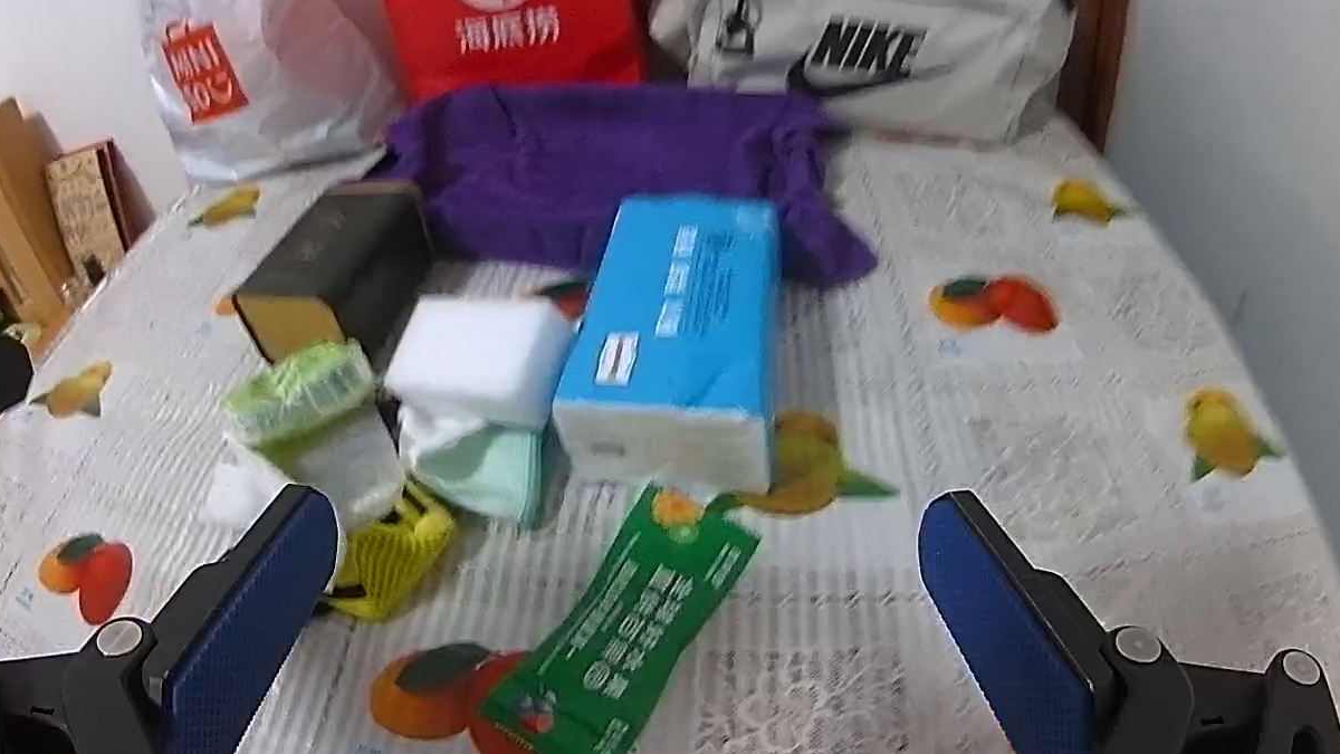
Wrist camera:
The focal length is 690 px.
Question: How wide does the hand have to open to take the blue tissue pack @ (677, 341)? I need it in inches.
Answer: 3.5 inches

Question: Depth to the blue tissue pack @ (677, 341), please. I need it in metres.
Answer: 0.293 metres

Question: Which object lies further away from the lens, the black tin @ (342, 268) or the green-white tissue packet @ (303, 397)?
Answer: The black tin

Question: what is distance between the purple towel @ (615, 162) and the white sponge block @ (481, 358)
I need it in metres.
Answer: 0.280 metres

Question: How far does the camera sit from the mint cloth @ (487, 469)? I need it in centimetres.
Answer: 30.4 centimetres

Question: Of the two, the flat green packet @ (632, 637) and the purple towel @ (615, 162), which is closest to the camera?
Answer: The flat green packet

